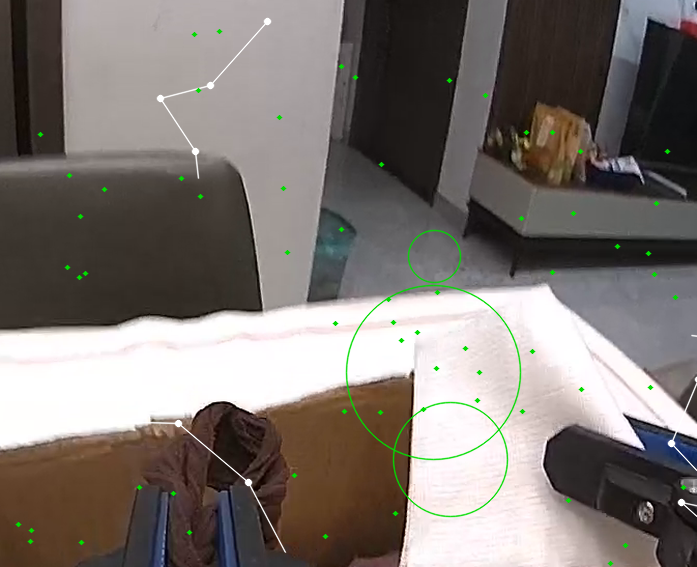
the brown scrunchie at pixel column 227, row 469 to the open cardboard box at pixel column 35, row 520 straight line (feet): 0.4
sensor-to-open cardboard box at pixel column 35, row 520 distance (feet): 0.6
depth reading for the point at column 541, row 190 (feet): 7.6
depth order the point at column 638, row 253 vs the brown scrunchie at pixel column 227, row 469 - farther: point at column 638, row 253
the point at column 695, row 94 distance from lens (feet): 9.2
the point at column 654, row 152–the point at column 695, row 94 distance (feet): 1.3
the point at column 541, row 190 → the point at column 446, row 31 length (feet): 3.2
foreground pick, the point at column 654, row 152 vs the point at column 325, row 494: point at column 325, row 494
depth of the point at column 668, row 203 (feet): 8.8
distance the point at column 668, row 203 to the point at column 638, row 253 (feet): 0.9
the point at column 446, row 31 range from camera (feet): 9.1
